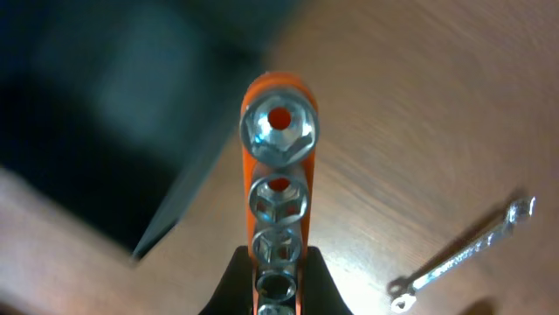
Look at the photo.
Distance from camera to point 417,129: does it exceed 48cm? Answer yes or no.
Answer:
no
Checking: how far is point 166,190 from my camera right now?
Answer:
28.8cm
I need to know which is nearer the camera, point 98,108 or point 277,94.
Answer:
point 277,94
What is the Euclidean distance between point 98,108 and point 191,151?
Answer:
10.1cm
